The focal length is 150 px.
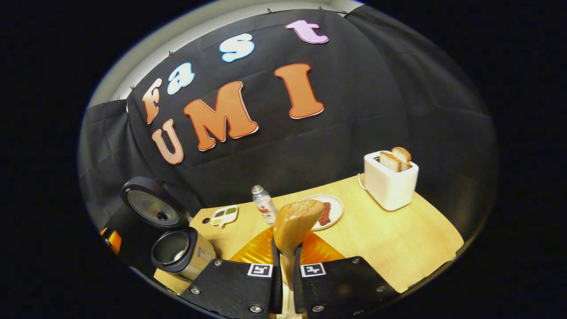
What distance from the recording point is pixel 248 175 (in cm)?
72.1

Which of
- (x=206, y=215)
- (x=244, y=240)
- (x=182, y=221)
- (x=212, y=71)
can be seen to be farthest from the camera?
(x=206, y=215)

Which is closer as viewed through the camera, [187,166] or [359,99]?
[359,99]

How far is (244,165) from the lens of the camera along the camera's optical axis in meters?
0.70

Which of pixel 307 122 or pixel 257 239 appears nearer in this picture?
pixel 257 239

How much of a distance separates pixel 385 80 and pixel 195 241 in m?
1.09

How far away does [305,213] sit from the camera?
0.296 ft

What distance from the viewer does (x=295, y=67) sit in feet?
1.66

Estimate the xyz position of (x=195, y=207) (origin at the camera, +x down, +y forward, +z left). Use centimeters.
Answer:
(36.8, 83.8, 63.9)

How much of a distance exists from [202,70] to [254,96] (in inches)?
14.77

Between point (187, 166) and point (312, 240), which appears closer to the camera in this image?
point (312, 240)

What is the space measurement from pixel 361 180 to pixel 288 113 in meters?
0.48

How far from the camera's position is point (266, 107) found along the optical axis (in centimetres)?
58.7

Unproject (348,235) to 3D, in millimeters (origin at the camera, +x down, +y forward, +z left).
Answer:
(247, 338, -191)

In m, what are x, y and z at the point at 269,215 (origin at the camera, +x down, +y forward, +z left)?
(0.215, 0.478, 0.049)

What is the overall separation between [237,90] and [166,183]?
0.83 m

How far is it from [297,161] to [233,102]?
0.44 m

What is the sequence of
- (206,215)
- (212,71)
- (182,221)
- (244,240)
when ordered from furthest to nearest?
(206,215) → (212,71) → (244,240) → (182,221)

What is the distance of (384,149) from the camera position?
610 mm

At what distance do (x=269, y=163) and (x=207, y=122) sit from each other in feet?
1.32

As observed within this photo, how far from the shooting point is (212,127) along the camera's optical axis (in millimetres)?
630

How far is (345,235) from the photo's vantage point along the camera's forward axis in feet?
1.12

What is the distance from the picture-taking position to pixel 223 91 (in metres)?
0.56
